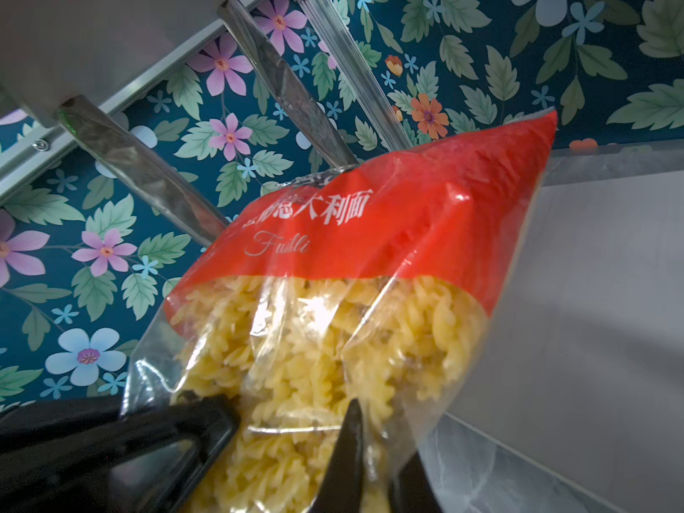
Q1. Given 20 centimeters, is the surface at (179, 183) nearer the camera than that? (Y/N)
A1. N

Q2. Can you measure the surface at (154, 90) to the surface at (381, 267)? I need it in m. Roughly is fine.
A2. 0.51

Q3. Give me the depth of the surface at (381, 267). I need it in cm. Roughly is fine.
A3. 10

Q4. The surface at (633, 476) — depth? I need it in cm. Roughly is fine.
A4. 11

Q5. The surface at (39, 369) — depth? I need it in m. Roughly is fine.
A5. 0.47

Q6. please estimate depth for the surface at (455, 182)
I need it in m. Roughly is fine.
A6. 0.09

